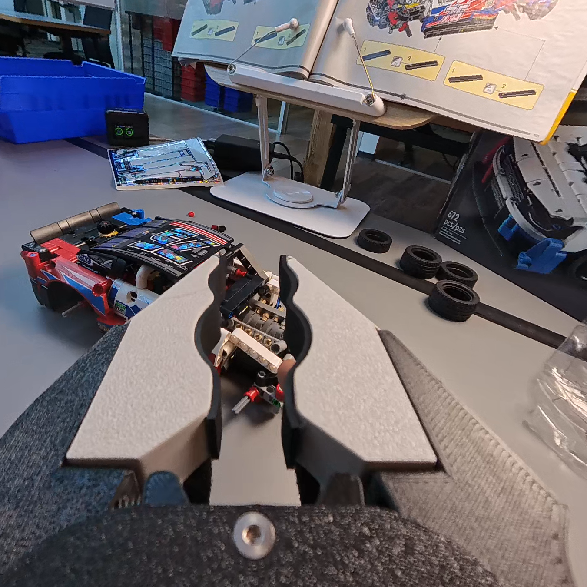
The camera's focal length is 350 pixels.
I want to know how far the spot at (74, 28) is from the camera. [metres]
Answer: 2.614m.
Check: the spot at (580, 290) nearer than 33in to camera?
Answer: Yes.
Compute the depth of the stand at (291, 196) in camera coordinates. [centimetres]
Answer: 54.4cm.
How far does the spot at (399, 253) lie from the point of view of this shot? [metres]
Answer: 0.475m.
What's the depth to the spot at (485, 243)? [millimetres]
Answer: 481mm.
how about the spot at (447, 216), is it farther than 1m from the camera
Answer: No.
